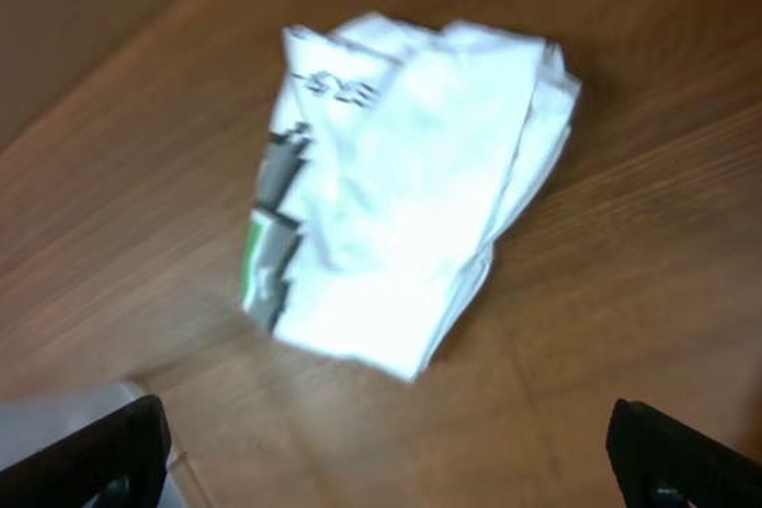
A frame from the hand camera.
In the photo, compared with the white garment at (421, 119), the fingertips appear lower.
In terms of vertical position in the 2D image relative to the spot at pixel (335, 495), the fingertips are further up.
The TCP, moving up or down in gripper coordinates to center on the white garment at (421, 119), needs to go 37 mm up.
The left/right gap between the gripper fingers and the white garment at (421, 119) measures 10 mm right.
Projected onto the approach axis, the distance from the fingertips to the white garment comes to 165 mm.
